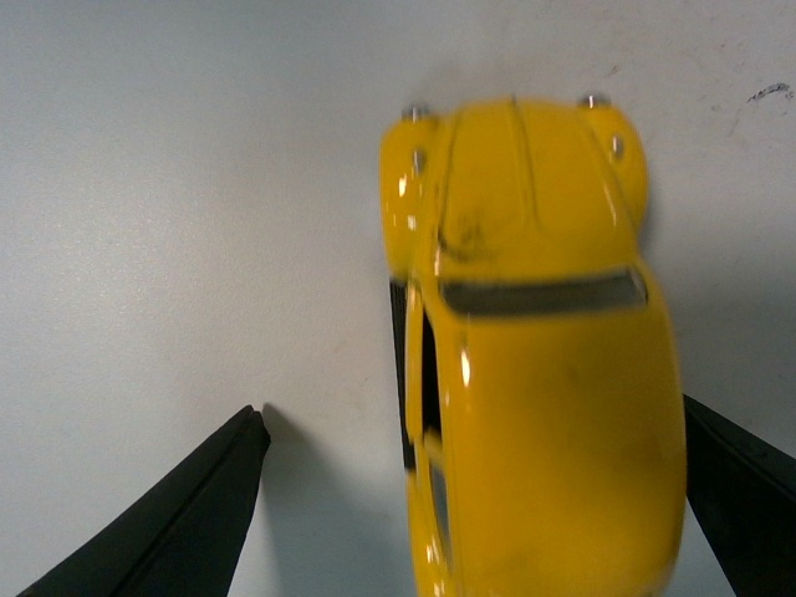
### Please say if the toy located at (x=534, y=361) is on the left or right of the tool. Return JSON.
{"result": "right"}

